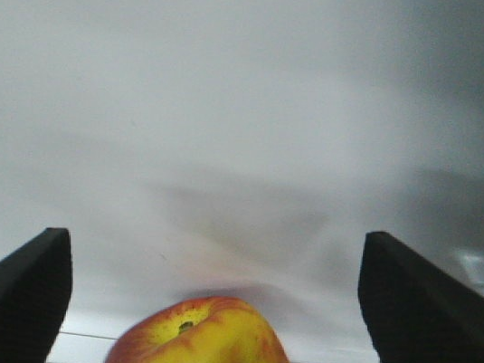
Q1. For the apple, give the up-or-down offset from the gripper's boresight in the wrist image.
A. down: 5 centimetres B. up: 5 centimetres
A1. A

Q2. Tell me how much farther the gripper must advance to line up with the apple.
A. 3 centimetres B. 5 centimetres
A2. A

